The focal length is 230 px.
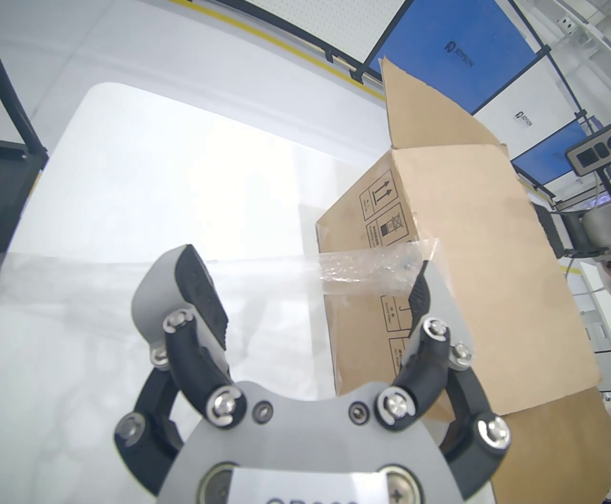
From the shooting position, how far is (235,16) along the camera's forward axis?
5.134 ft

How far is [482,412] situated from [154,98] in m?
0.444

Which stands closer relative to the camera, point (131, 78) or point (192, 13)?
point (131, 78)

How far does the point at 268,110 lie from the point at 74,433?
1.577 meters

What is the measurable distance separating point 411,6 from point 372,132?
0.956 meters

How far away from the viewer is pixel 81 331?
0.185 metres

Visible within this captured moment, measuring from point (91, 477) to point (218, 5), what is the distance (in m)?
2.450

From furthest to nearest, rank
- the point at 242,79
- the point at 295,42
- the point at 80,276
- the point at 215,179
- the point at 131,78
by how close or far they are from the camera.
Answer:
the point at 295,42 > the point at 242,79 > the point at 131,78 > the point at 215,179 > the point at 80,276

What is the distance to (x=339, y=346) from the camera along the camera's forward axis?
26.2 centimetres

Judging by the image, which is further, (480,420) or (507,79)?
(507,79)

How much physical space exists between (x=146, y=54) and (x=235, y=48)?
592mm

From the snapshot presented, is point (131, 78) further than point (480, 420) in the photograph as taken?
Yes

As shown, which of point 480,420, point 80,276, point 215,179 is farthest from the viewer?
point 215,179

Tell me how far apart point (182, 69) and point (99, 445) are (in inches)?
62.98

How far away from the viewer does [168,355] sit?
7.0 centimetres

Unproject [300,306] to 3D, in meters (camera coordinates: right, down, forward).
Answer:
(-0.014, 0.069, 0.292)

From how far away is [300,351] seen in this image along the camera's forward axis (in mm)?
269

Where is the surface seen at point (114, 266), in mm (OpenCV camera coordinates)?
(-192, 14, 214)

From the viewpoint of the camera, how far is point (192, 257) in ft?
0.327

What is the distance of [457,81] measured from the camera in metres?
2.108

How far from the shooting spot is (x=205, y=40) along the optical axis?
1331 mm

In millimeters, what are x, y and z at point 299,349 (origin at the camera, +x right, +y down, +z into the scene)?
(-15, 116, 270)

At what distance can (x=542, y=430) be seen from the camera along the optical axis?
160 mm
